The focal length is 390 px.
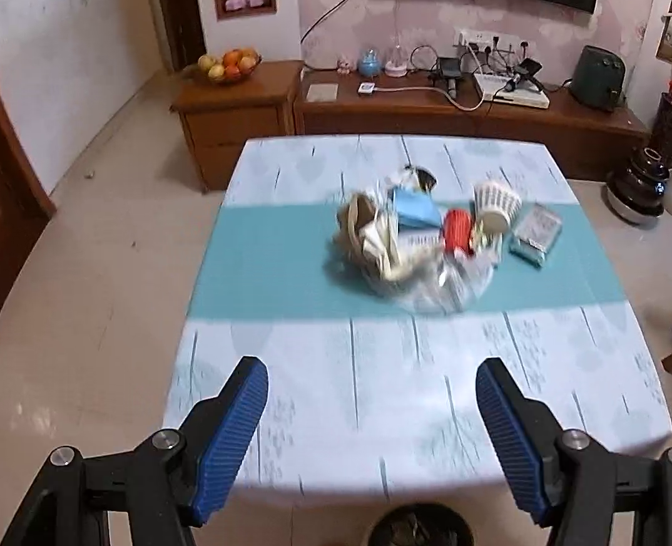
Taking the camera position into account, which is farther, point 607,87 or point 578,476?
point 607,87

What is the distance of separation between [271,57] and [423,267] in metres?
1.546

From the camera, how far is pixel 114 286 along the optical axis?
1434 mm

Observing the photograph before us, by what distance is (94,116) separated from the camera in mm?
2101

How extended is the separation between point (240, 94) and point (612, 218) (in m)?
1.806

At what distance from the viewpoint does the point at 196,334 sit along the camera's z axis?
1.669 ft

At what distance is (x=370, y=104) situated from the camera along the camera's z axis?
1.478 meters

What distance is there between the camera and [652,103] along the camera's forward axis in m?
1.483

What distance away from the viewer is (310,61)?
171.9 cm

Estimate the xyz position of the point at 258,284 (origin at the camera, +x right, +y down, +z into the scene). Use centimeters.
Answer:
(-11.4, 1.7, 55.6)

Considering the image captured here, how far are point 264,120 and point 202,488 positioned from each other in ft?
5.019

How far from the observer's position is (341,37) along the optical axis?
63.43 inches

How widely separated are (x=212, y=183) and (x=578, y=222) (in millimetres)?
1522

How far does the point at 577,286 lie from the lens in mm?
515

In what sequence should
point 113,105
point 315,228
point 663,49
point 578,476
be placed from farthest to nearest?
point 113,105, point 663,49, point 315,228, point 578,476

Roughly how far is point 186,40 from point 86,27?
100.9 centimetres

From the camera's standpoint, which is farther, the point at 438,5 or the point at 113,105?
the point at 113,105

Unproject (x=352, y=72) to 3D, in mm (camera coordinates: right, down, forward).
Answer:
(63, -968, 1688)

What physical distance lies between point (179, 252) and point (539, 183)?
135.8cm

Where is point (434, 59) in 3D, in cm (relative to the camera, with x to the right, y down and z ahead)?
(46.7, -105.4, 164.5)

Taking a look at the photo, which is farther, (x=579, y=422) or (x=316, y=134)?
(x=316, y=134)

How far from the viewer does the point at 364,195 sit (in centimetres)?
51.9

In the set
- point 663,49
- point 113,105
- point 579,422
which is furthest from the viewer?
point 113,105
